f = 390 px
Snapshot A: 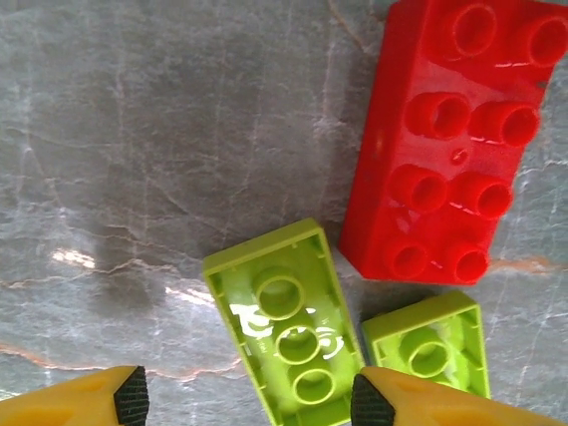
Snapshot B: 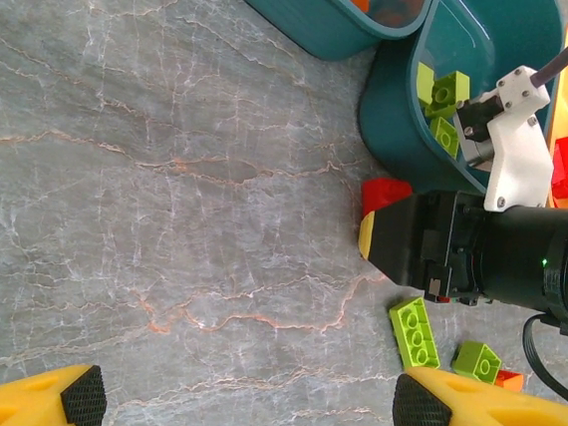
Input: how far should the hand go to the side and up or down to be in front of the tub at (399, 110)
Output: Go 10.5 cm right and 3.5 cm up.
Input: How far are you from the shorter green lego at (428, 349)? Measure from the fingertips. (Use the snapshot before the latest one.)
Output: approx 6.2 cm
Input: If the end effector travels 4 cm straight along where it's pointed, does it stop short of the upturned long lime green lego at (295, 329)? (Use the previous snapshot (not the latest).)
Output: nope
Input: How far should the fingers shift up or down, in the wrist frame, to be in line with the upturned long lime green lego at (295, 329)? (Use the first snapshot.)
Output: That's 0.1 cm up, gripper frame.
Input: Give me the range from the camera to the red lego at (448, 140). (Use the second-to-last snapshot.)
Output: Around 8.6 cm.
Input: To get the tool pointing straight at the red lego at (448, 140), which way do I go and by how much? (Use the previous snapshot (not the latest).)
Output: I'd say 4.4 cm right and 5.4 cm up.
